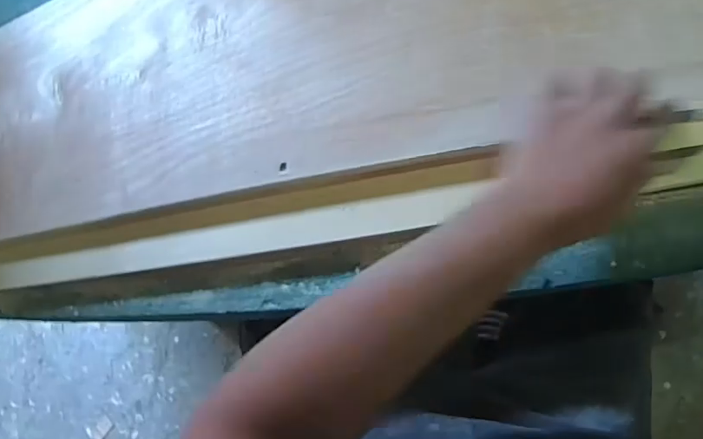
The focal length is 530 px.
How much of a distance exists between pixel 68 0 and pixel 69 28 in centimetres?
4.4

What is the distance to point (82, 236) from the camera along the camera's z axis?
49.4 centimetres

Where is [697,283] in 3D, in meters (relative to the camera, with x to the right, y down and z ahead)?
(0.740, 0.148, 0.969)

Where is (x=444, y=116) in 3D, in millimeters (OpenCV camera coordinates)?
(74, -84, 424)

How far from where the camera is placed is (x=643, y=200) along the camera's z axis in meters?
0.41

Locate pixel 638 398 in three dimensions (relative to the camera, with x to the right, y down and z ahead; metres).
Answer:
(0.302, 0.199, 0.492)

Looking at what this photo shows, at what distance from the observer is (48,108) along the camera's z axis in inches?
20.61

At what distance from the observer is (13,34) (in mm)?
572

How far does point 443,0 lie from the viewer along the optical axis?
43.0 centimetres

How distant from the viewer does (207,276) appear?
478 millimetres

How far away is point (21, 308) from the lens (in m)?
0.55

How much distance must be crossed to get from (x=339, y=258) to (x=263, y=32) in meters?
0.22

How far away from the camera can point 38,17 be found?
560 millimetres

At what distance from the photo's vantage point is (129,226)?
0.48 metres
